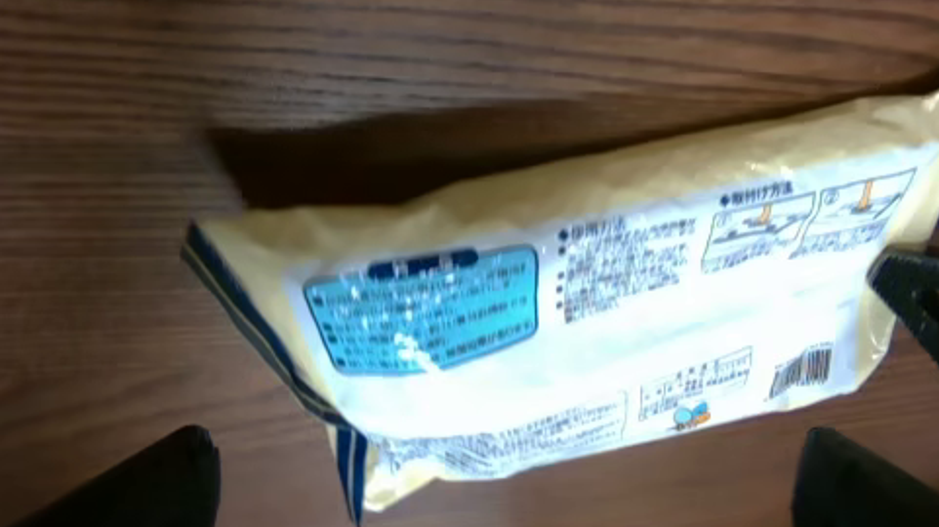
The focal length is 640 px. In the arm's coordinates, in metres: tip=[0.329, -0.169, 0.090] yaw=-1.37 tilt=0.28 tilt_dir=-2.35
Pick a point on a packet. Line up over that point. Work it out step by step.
Packet: at (598, 303)
Where the gripper would land: (434, 131)
Gap right in the picture ≈ 0.042 m
Gap up in the picture ≈ -0.043 m
Picture right, in the arm's axes = (cos(yaw), sin(yaw)) = (cos(-1.37), sin(-1.37)) = (0.199, -0.980)
Picture up, in the arm's axes = (-sin(yaw), cos(yaw)) = (0.980, 0.199)
Move = gap right · picture right + gap up · picture up = 0.042 · (0.199, -0.980) + (-0.043) · (0.980, 0.199) = (-0.034, -0.050) m
Goal = tip + move = (0.329, -0.169) + (-0.034, -0.050) = (0.295, -0.219) m
Length of the move = √((-0.034)² + (-0.050)²) = 0.060 m
Lined up already (within 0.02 m)? 0.060 ≥ 0.02, so no
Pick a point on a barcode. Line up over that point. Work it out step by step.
Barcode: at (807, 371)
Where the gripper would land: (434, 131)
Gap right in the picture ≈ 0.137 m
Gap up in the picture ≈ -0.108 m
Picture right, in the arm's axes = (cos(yaw), sin(yaw)) = (cos(-1.37), sin(-1.37)) = (0.199, -0.980)
Picture up, in the arm's axes = (-sin(yaw), cos(yaw)) = (0.980, 0.199)
Move = gap right · picture right + gap up · picture up = 0.137 · (0.199, -0.980) + (-0.108) · (0.980, 0.199) = (-0.079, -0.156) m
Goal = tip + move = (0.329, -0.169) + (-0.079, -0.156) = (0.250, -0.325) m
Length of the move = √((-0.079)² + (-0.156)²) = 0.175 m
Lined up already (within 0.02 m)? 0.175 ≥ 0.02, so no
